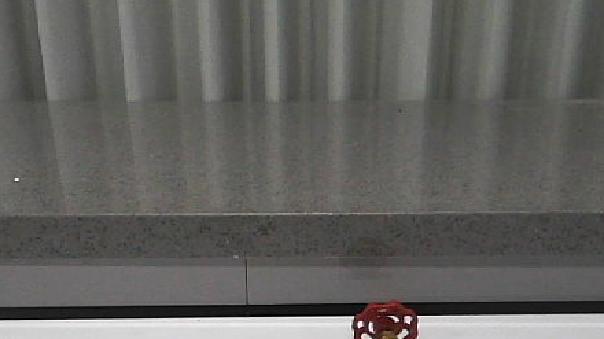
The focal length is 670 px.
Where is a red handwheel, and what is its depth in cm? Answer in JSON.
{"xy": [379, 319], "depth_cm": 51.5}
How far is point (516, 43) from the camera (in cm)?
111.0
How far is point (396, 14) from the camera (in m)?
1.076
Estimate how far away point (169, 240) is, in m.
0.568
